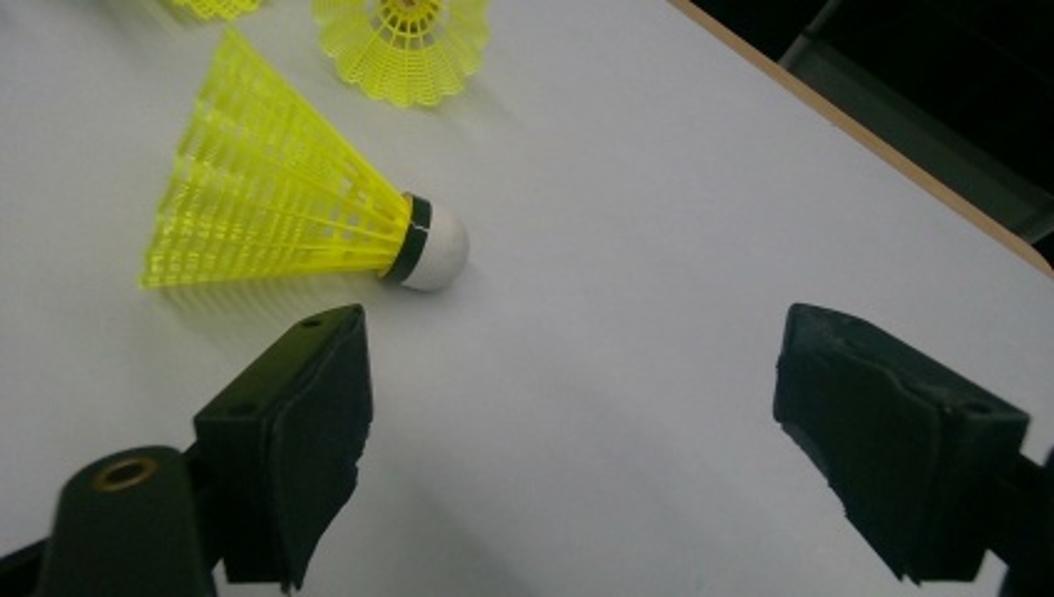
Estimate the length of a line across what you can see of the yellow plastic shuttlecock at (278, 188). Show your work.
Real size ≈ 7.6 cm
Opposite edges: (177, 154), (467, 251)
Size in the image = √((467 - 177)² + (251 - 154)²) = 306 px
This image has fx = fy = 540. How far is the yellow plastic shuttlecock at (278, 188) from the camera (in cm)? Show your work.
Distance = focal length × real size / size in the image = 540 × 7.6 / 306 = 13.4 cm
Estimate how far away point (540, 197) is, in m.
0.216
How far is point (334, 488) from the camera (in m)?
0.079
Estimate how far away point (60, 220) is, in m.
0.143
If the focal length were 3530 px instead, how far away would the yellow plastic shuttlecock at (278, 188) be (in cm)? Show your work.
Distance = focal length × real size / size in the image = 3530 × 7.6 / 306 = 87.7 cm
